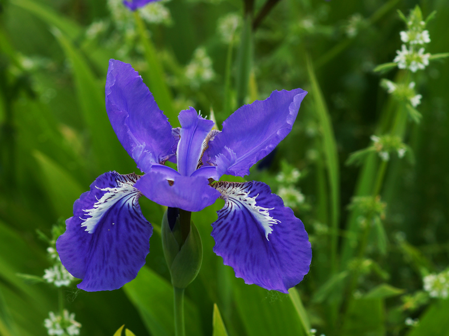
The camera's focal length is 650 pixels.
viewer distance to the narrow grass blade at (330, 160): 12.5 in.
lens-to-green stem at (244, 60) distance: 12.2 in.
distance from the spot at pixel (122, 238) to the green stem at (244, 60): 5.4 in.
depth margin the spot at pixel (0, 135) over the spot at pixel (125, 216): 7.8 in.
camera depth of the spot at pixel (122, 238): 8.0 in.
camera depth of the green flower bud at (180, 249): 8.2 in.
the spot at pixel (206, 194) z-depth: 7.4 in.
